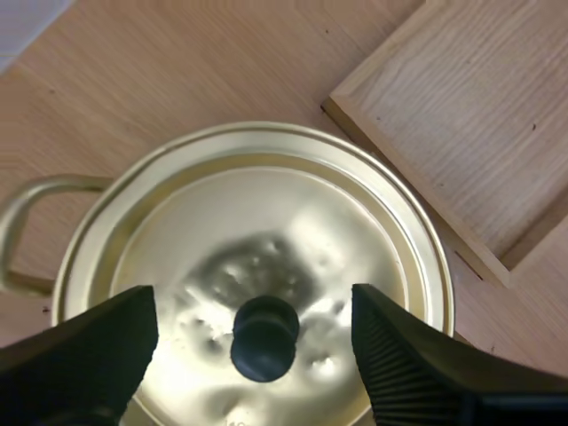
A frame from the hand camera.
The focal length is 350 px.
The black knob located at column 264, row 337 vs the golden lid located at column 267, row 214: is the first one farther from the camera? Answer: No
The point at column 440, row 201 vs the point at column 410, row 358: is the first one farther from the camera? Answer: Yes
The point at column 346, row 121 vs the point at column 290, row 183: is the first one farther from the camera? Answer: Yes
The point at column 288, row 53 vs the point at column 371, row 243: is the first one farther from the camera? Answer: Yes
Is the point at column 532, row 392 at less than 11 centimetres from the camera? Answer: Yes
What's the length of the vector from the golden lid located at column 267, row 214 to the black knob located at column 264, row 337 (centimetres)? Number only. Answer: 5.3
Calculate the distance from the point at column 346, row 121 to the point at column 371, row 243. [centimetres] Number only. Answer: 8.5
